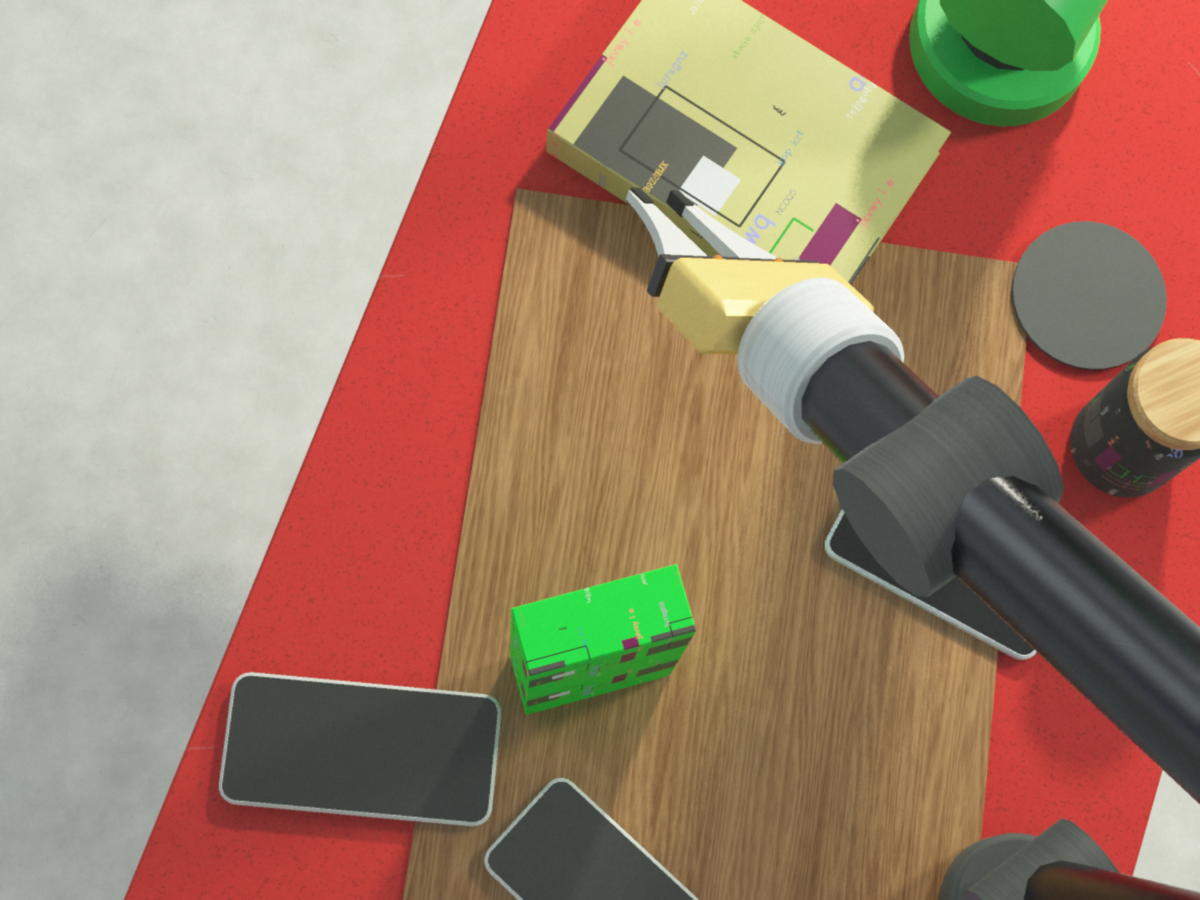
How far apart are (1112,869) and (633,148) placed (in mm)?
514

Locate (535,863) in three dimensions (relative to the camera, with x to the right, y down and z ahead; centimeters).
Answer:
(-3.7, 23.9, 117.0)

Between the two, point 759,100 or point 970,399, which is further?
point 759,100

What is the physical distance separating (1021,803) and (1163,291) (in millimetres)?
337

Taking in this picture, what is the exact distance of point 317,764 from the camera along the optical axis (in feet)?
3.86

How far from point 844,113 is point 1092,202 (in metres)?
0.17

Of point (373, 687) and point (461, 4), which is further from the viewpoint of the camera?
point (461, 4)

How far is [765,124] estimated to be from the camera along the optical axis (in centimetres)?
126.0

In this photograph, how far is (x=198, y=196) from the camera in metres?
2.16

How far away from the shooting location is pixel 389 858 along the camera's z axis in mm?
1177

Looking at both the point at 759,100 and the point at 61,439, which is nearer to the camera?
the point at 759,100

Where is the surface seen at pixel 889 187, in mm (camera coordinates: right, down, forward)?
(180, -163, 1254)

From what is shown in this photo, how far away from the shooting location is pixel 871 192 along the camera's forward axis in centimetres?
125.2

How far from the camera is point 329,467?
4.042ft

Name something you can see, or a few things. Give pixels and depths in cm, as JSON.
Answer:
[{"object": "jar", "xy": [1142, 422], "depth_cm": 113.5}, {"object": "phone", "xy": [360, 749], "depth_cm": 118.1}]

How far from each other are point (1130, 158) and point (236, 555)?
108.3 centimetres

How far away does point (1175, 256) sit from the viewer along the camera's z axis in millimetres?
1291

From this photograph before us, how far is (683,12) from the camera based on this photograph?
127.6 centimetres
